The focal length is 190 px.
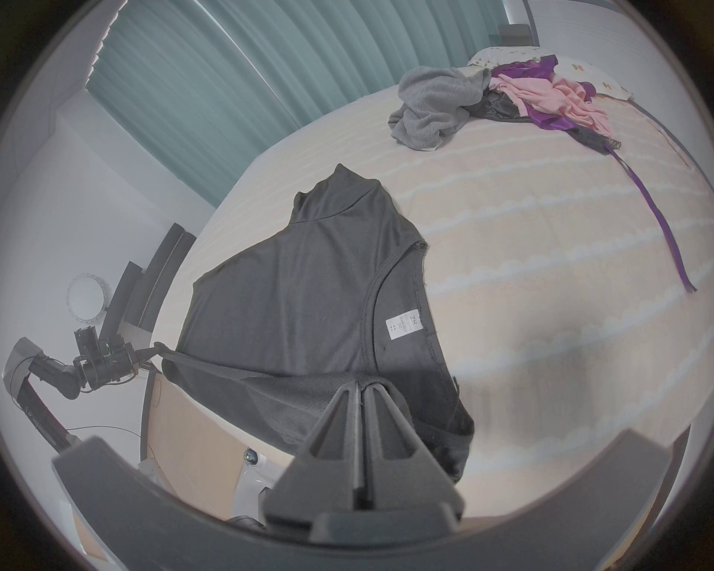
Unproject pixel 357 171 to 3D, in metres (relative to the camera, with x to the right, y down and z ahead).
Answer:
(0.001, -0.223, 0.346)

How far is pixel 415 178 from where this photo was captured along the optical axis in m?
0.266

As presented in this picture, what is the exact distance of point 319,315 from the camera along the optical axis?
218mm

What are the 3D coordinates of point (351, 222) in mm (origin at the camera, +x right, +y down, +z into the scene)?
(-7, -92, 271)

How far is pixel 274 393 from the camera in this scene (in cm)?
17.1

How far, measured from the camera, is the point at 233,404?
0.206 m

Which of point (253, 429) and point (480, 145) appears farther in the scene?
point (480, 145)

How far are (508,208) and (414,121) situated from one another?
0.730 ft

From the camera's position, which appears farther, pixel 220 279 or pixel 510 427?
pixel 220 279

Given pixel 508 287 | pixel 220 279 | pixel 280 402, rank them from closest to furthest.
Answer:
pixel 508 287, pixel 280 402, pixel 220 279

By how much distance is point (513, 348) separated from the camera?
0.124 meters

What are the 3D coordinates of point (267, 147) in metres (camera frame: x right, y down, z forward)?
(-0.828, -1.275, 1.441)

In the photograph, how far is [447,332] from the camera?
0.156 m

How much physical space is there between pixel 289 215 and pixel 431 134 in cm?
31.1

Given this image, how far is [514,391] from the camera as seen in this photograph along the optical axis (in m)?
0.110

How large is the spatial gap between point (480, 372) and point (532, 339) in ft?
0.170

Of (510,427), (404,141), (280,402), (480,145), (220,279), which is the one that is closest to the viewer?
(510,427)

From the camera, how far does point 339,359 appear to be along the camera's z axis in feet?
0.591

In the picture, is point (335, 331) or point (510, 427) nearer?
point (510, 427)

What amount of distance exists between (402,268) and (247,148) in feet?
6.874

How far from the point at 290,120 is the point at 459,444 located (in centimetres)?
193.7

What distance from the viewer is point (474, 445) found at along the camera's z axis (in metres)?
0.105

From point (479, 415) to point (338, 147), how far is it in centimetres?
62.4
